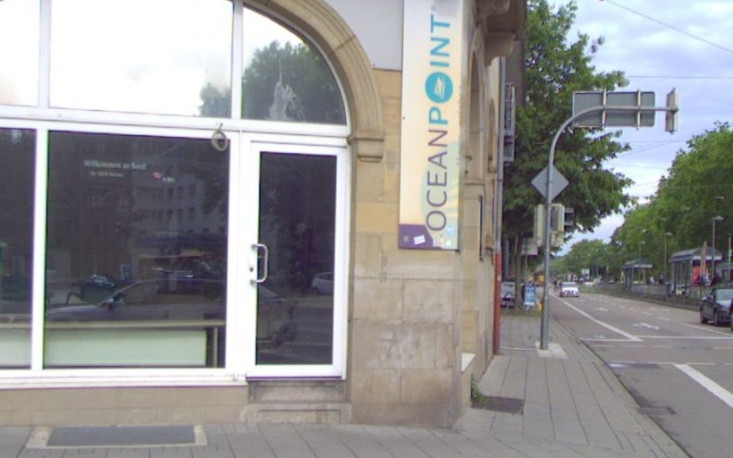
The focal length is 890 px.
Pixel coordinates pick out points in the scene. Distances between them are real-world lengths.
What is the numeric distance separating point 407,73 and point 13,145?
22.6 feet

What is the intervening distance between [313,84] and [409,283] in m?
1.90

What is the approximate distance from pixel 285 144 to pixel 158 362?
7.05 ft

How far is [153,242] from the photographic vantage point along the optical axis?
12.2 m

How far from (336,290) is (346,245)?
1.31 ft

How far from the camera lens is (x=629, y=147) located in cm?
3808

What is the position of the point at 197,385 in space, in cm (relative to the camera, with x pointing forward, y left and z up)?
(734, 141, -125)

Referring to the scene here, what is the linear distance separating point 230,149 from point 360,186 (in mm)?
1175

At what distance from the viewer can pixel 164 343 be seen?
771cm

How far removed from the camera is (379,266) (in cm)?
778

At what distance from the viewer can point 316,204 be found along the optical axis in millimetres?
7896

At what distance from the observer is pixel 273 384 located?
25.3ft

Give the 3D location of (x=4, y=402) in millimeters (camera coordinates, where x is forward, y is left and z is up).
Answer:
(6964, 2872, -1326)

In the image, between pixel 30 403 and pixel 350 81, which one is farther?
pixel 350 81

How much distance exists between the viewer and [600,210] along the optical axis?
38061mm

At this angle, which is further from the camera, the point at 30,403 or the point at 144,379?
the point at 144,379

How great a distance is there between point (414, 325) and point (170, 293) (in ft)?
17.4

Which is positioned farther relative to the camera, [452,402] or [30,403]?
[452,402]

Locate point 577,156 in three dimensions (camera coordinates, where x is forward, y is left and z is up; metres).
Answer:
(36.72, -8.68, 2.86)

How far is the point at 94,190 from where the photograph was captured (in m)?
12.5

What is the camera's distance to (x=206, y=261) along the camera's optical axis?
7.65 meters
